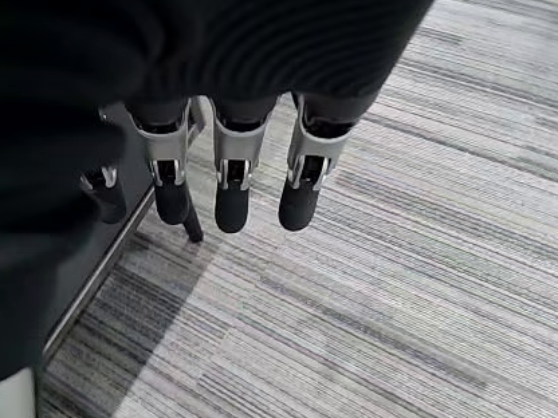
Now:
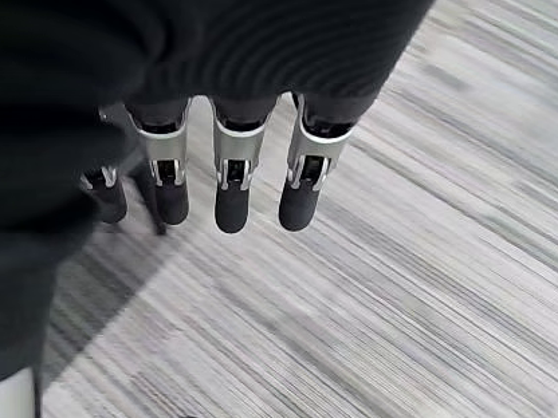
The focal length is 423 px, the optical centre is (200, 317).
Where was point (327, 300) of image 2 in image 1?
[375, 272]
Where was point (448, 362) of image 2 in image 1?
[514, 309]
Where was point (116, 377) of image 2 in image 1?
[182, 382]
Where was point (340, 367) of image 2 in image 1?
[402, 335]
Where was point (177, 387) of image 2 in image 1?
[243, 383]
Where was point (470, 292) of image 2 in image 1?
[519, 236]
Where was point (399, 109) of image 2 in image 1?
[400, 75]
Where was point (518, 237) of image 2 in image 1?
[556, 173]
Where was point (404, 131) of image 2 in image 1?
[415, 96]
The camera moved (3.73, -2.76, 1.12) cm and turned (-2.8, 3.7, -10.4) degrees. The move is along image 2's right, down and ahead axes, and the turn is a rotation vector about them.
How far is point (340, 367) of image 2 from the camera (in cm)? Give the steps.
Same point in image 1: (402, 335)
Lens distortion: small
Without the rotation = (402, 335) rotated by (2.8, -3.7, 10.4) degrees = (365, 347)
Shift in x = 365 - 340 = 25 px
Pixels from centre = 365 - 200 = 165 px
Depth = (focal length × move right - pixels from centre × move ahead) / shift = (423 × 3.73 - 165 × 1.12) / 25 = (1577.79 - 184.8) / 25 = 1392.99 / 25 = 55.7 cm
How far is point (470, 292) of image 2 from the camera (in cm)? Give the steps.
Same point in image 1: (519, 236)
Lens distortion: small
Without the rotation = (519, 236) rotated by (2.8, -3.7, 10.4) degrees = (491, 273)
Shift in x = 491 - 470 = 21 px
Pixels from centre = 491 - 200 = 291 px
Depth = (focal length × move right - pixels from centre × move ahead) / shift = (423 × 3.73 - 291 × 1.12) / 21 = (1577.79 - 325.92) / 21 = 1251.87 / 21 = 59.6 cm
